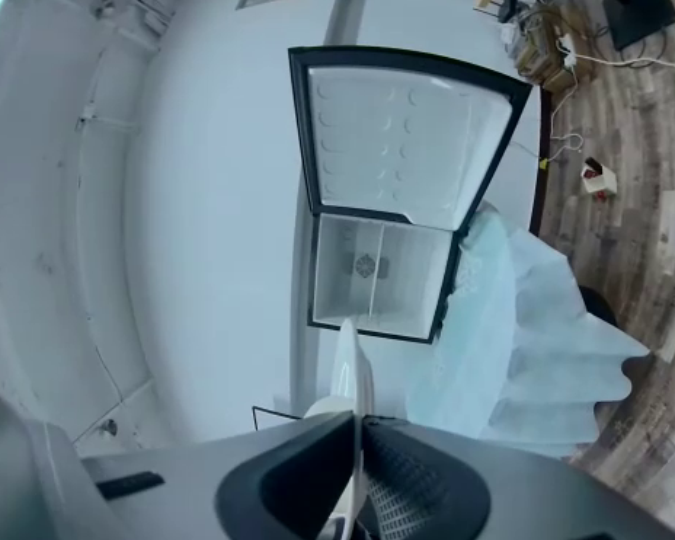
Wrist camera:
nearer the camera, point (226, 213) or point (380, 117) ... Point (380, 117)
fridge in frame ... 1
